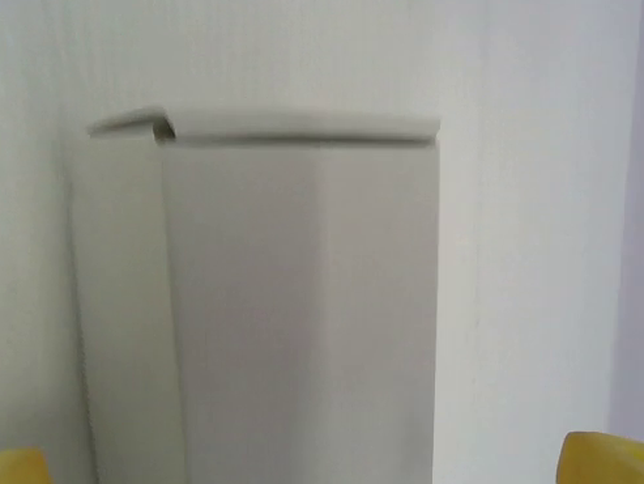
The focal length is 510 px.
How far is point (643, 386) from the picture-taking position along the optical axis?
495mm

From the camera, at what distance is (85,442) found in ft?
0.430

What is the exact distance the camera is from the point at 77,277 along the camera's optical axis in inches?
4.84

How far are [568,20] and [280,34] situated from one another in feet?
0.818

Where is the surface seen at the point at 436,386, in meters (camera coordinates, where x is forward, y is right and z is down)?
(0.261, 0.059, 0.074)

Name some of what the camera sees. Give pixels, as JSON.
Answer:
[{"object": "paper box", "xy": [301, 344]}]

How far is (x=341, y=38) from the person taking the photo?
0.190 m

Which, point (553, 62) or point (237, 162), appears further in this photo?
point (553, 62)

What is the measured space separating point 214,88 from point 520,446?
319 millimetres

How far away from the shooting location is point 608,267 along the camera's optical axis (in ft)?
1.471

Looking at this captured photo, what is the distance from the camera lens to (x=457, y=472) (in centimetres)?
28.7

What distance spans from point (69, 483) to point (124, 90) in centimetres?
10.5

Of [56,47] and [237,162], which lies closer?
[237,162]

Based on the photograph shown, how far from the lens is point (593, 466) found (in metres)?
0.085

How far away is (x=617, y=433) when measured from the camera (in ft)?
1.668

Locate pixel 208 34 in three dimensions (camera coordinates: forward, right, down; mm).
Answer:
(149, -33, -60)

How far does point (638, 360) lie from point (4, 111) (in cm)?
55.5

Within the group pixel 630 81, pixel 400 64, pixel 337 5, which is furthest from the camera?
pixel 630 81
